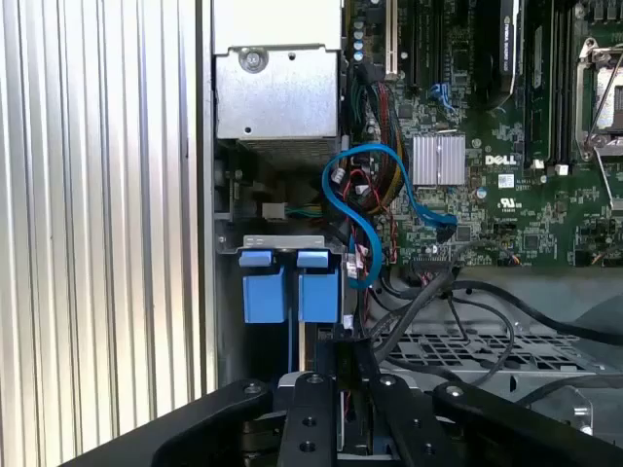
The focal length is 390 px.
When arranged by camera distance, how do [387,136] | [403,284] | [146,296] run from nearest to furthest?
1. [387,136]
2. [403,284]
3. [146,296]

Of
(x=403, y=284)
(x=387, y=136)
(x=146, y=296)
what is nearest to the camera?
(x=387, y=136)

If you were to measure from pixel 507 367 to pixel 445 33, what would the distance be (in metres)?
0.273

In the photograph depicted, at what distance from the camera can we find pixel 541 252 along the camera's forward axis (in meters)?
0.334

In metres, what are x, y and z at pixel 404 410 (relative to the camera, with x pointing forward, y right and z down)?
(0.089, 0.022, 0.040)

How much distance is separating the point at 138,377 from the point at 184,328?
6.7 centimetres

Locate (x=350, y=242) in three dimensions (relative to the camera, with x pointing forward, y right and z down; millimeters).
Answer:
(294, 30, 3)

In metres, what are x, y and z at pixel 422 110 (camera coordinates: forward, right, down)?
(0.331, 0.097, -0.111)

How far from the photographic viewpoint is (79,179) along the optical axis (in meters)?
0.370

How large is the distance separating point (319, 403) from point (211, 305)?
4.76 inches

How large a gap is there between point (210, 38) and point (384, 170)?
0.471 feet

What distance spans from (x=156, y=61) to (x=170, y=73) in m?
0.018

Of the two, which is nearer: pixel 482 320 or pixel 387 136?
pixel 387 136

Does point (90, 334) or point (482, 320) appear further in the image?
point (90, 334)

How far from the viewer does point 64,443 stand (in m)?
0.378

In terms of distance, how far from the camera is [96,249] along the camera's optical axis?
1.217ft

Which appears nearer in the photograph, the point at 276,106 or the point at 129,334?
the point at 276,106

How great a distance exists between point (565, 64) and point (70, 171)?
0.453 meters

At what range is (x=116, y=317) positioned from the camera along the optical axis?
0.372 m

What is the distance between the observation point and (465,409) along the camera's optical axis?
3.54 inches

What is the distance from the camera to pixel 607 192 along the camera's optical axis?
1.075 ft

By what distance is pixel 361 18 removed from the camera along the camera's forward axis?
327mm

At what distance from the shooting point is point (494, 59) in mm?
269
